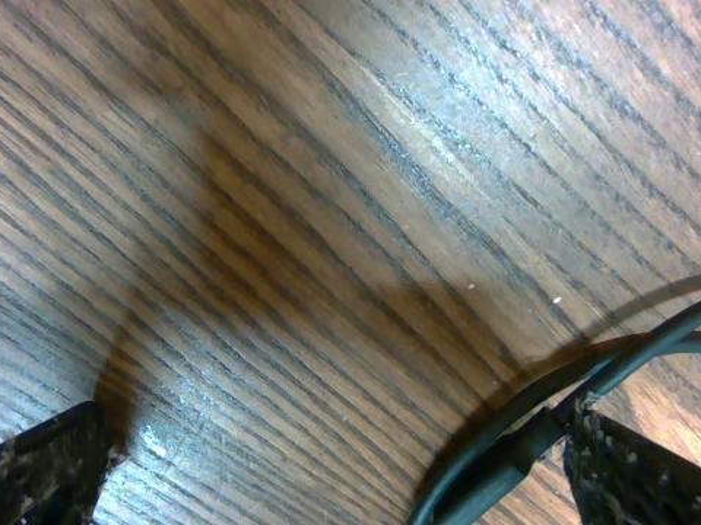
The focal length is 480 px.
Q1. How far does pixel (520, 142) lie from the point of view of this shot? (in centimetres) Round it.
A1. roughly 9 cm

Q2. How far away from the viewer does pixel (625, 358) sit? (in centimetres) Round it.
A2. roughly 11 cm

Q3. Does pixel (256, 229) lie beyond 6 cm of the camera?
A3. yes

